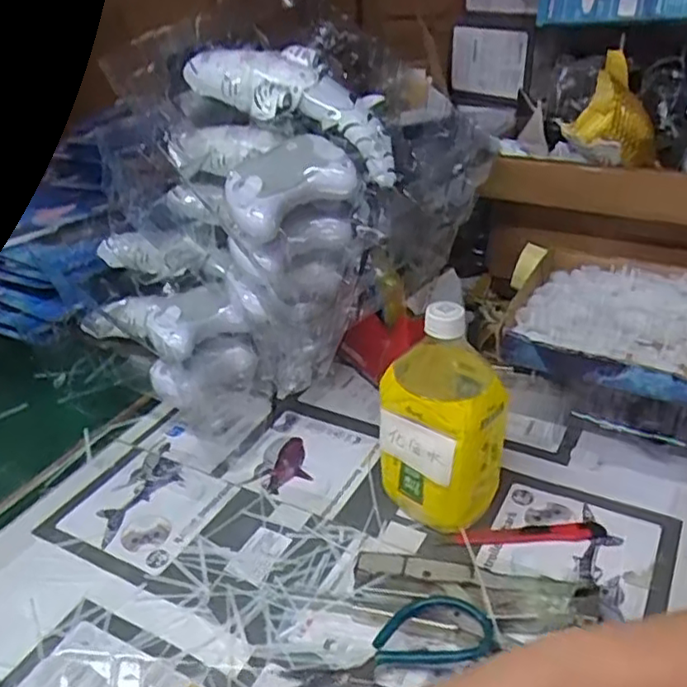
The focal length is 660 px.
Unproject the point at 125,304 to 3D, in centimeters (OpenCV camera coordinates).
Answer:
(-25.4, -4.6, 77.5)

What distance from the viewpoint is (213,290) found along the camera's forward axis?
739mm

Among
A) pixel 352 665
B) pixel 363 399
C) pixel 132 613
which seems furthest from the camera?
pixel 363 399

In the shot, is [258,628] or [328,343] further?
[328,343]

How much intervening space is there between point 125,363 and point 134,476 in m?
0.182

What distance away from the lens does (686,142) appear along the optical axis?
74.4 cm

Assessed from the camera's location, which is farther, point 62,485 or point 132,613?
point 62,485

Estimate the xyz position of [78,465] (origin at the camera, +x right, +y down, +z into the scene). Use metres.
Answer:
(-0.274, 0.126, 0.686)

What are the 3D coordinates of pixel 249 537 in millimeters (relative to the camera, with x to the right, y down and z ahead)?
(-83, 172, 591)

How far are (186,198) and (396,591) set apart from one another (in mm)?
457

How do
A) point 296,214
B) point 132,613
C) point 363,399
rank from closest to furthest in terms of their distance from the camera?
point 132,613 < point 296,214 < point 363,399

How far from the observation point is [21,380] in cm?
81.9

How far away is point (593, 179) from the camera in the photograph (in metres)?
0.714

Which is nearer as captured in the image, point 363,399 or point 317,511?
point 317,511

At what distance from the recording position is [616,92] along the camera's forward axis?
68.7cm

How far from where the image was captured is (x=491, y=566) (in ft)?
1.823

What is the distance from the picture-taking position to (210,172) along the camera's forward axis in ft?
2.287

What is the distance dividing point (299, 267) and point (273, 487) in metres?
0.217

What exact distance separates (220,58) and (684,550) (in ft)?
2.005

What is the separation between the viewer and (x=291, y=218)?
0.595 meters

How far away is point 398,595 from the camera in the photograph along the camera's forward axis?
1.670 ft

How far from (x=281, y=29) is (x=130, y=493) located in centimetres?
49.5

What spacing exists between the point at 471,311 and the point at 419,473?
1.255 ft
